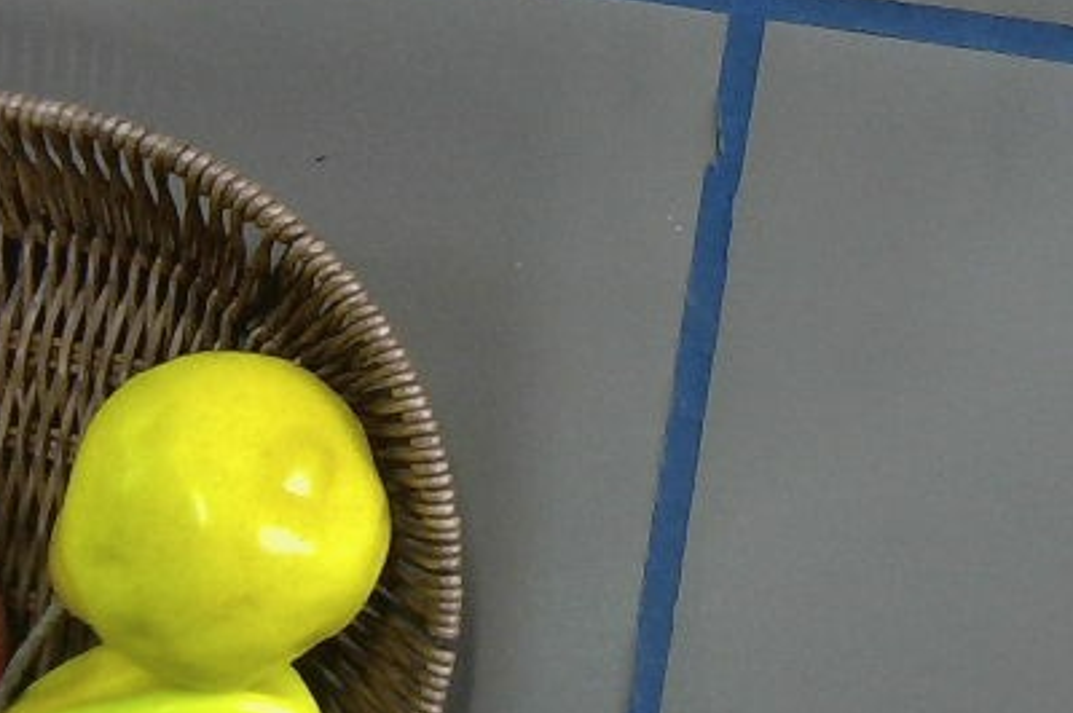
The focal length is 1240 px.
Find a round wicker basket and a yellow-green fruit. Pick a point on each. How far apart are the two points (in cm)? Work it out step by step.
Round wicker basket: at (30, 250), depth ~ 32.9 cm
Yellow-green fruit: at (221, 537), depth ~ 26.3 cm
Offset across the image ~ 9.7 cm
Depth offset = 32.9 - 26.3 = 6.6 cm
Straight-line distance = sqrt(offset across the image**2 + depth offset**2) = sqrt(9.7**2 + 6.6**2) = 11.7 cm
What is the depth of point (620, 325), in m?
0.340
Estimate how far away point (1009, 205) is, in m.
0.337
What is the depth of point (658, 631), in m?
0.346
